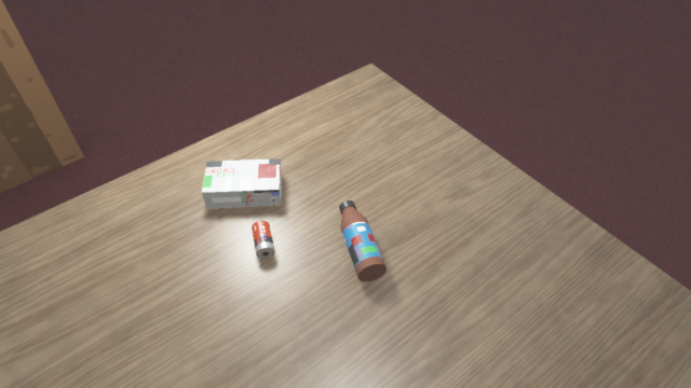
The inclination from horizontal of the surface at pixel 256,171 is 0°.
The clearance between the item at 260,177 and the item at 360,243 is 11.3 cm.
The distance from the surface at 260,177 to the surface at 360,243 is 23.9 cm.
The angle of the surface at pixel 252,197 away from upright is 0°.
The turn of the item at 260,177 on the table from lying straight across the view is 4°.
